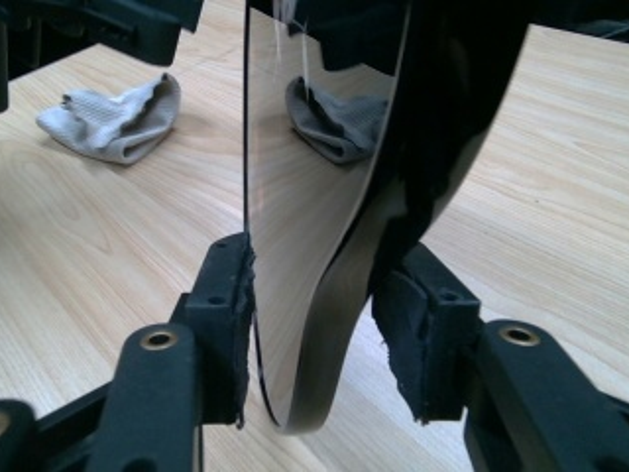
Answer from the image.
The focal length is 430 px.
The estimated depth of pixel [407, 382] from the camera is 0.09m.
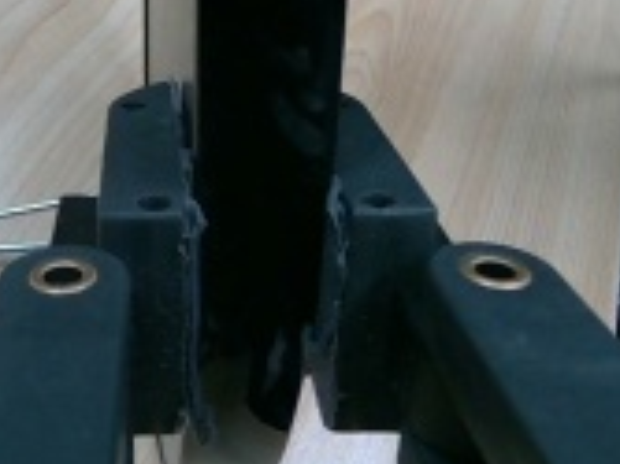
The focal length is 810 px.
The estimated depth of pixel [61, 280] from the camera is 0.08m.
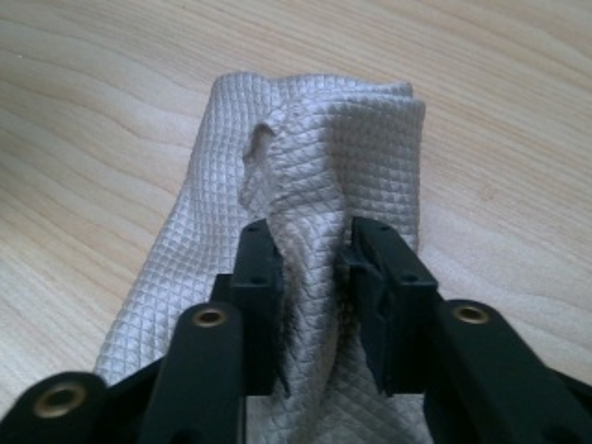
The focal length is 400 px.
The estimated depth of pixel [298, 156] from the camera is 0.09m.
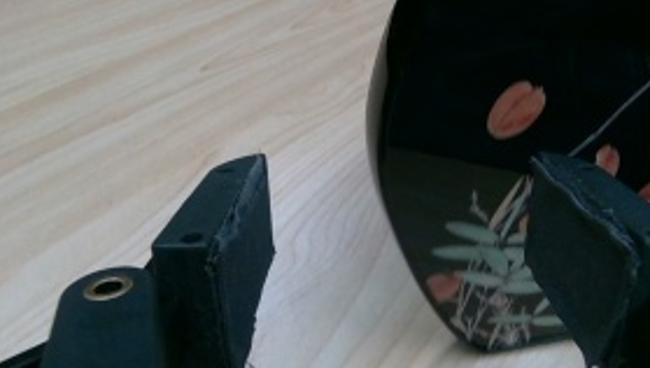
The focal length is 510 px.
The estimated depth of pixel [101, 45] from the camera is 0.33m.
